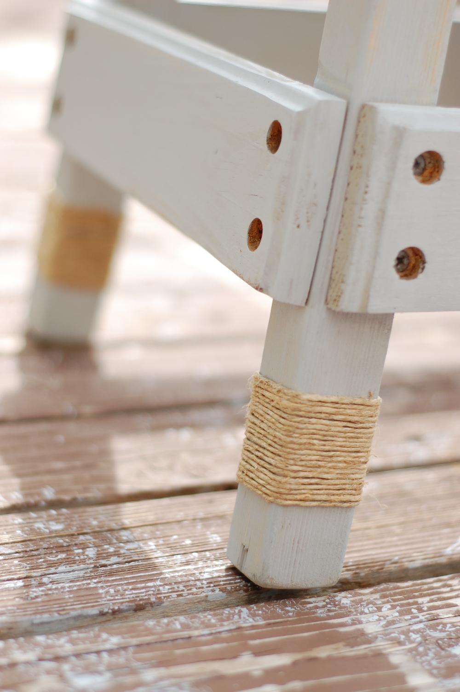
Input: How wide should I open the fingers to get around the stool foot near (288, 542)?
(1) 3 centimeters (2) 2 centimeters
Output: (1)
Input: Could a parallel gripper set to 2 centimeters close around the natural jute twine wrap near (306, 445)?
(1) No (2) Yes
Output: (1)
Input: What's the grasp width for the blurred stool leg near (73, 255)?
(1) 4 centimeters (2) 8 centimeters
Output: (1)
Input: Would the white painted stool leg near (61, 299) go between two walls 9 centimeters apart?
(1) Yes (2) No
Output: (1)
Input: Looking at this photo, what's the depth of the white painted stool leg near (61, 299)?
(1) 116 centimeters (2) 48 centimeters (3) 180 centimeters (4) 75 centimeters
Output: (4)
